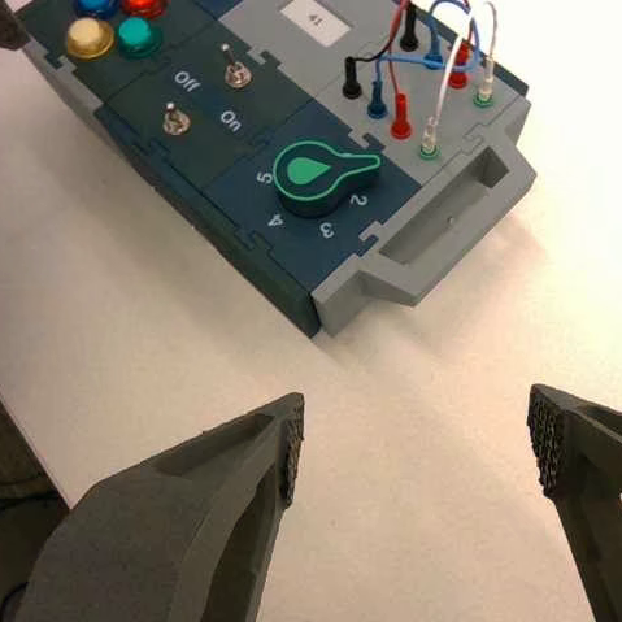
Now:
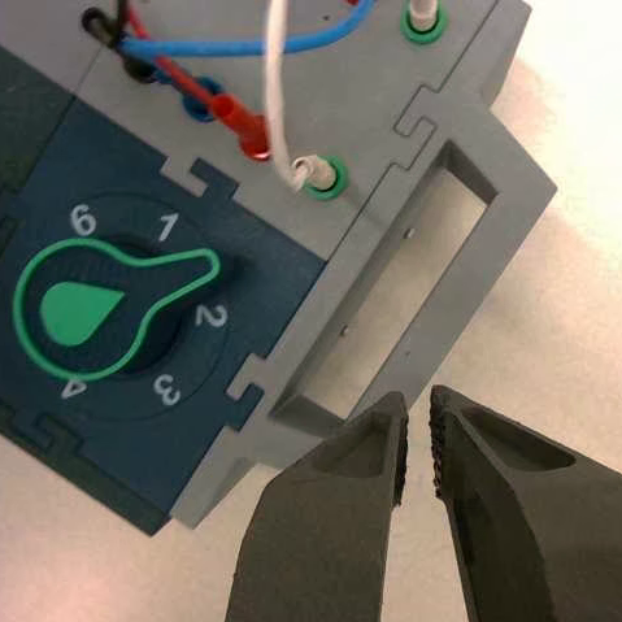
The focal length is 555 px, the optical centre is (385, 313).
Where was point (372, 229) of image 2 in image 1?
[447, 176]
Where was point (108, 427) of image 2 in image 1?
[289, 243]
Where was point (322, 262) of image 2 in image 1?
[420, 186]
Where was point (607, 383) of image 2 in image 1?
[557, 335]
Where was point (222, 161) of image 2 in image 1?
[379, 136]
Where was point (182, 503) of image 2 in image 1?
[321, 288]
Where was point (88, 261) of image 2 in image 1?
[317, 151]
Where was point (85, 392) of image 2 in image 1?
[281, 225]
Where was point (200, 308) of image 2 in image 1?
[354, 195]
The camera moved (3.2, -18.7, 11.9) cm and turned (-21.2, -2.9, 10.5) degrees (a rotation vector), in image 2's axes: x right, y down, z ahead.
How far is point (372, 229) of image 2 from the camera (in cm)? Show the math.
Match in image 1: (447, 176)
Lens distortion: small
Without the rotation = (447, 176) rotated by (21.2, 2.9, -10.5) degrees = (438, -92)
Parallax in y = -92 - 229 = -321 px
Pixels from centre = -92 - 313 = -405 px
Depth = (focal length × move down - pixels from centre × move ahead) / parallax = (555 × (-18.7) - (-405) × 11.9) / (-321) = (-10378.5 - (-4819.5)) / (-321) = -5559 / (-321) = 17.3 cm
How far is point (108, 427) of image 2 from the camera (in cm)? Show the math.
Match in image 1: (289, 243)
Lens distortion: small
Without the rotation = (289, 243) rotated by (21.2, 2.9, -10.5) degrees = (275, 36)
Parallax in y = 36 - 427 = -391 px
Pixels from centre = 36 - 313 = -277 px
Depth = (focal length × move down - pixels from centre × move ahead) / parallax = (555 × (-18.7) - (-277) × 11.9) / (-391) = (-10378.5 - (-3296.3)) / (-391) = -7082.2 / (-391) = 18.1 cm
